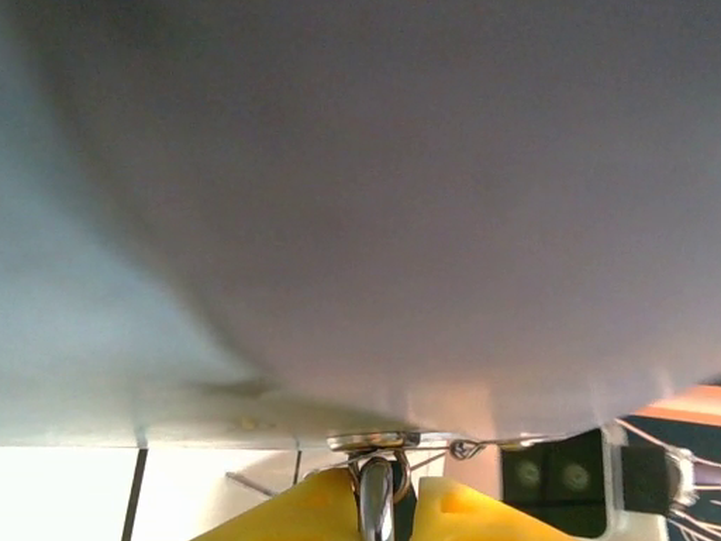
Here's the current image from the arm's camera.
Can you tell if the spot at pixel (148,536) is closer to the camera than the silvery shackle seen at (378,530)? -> No.
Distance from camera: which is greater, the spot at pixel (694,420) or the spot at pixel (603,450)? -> spot at pixel (694,420)
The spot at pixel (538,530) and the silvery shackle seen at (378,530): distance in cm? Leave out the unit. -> 2.1
